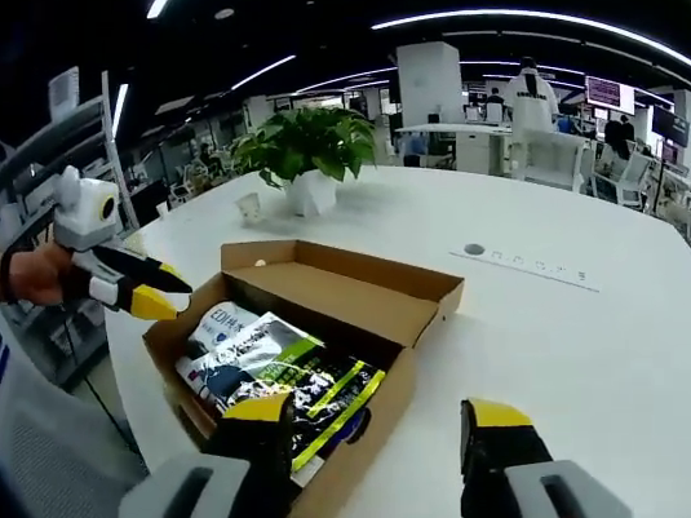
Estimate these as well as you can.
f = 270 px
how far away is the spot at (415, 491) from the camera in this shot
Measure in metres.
0.160 m
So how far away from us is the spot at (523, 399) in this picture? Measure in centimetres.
20.6 cm
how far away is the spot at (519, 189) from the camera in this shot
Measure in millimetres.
744 mm
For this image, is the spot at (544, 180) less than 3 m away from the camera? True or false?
true
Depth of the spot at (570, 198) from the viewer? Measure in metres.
0.642 m
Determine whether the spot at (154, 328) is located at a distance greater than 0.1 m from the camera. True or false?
true
